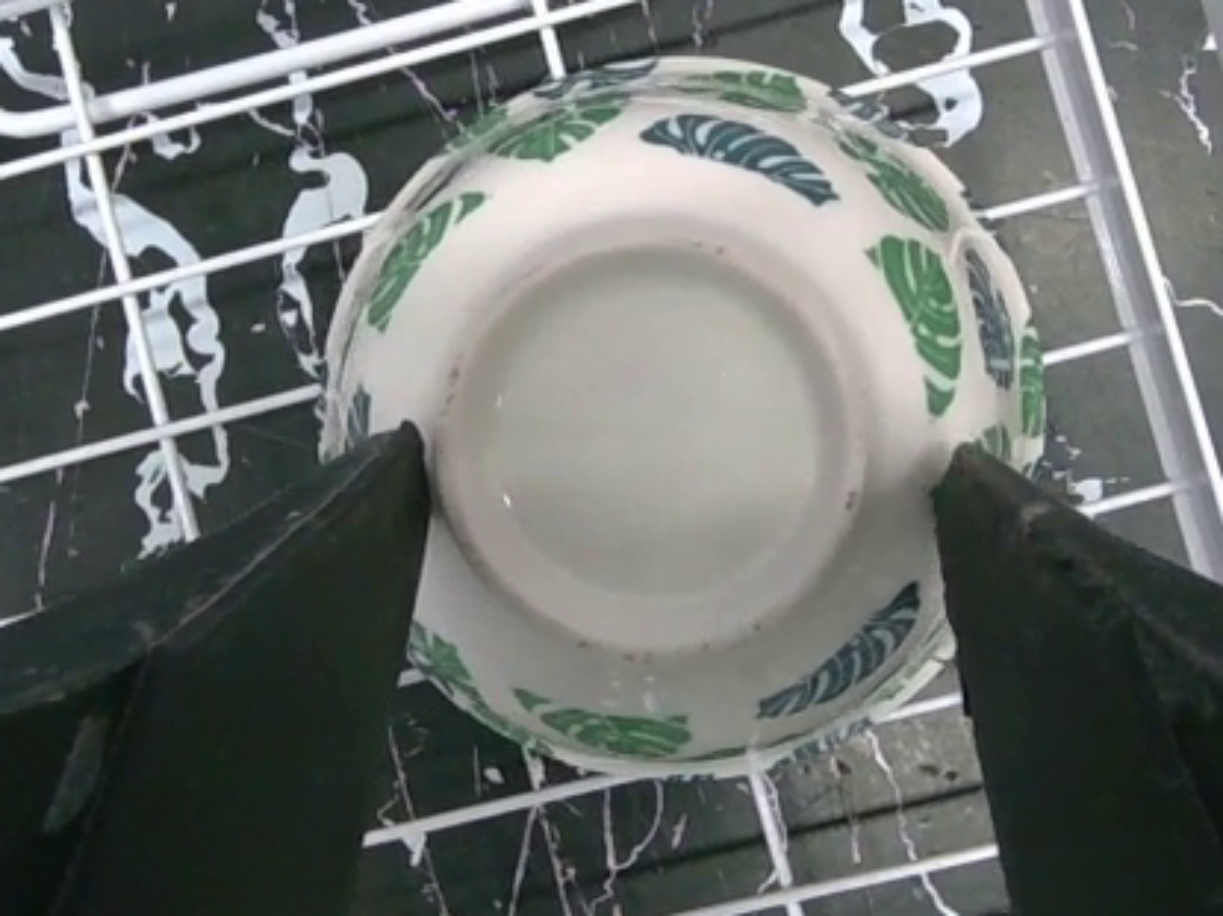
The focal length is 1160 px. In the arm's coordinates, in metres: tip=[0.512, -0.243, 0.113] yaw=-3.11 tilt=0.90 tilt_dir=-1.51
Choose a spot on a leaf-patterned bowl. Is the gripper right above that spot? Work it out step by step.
Leaf-patterned bowl: at (691, 325)
Spot straight below the gripper: (678, 466)
Error right in the image ≈ 0.003 m
Error up in the image ≈ 0.017 m
Image right, in the arm's axes = (cos(yaw), sin(yaw)) = (cos(-3.11), sin(-3.11)) = (-1.000, -0.032)
Image up, in the arm's axes = (-sin(yaw), cos(yaw)) = (0.032, -1.000)
Move = error right × image right + error up × image up = 0.003 × (-1.000, -0.032) + 0.017 × (0.032, -1.000) = (-0.002, -0.017) m
Target = tip + move = (0.512, -0.243) + (-0.002, -0.017) = (0.510, -0.260) m
Length of the move = √((-0.002)² + (-0.017)²) = 0.017 m
Lined up (within 0.02 m)? 0.017 < 0.02, so yes
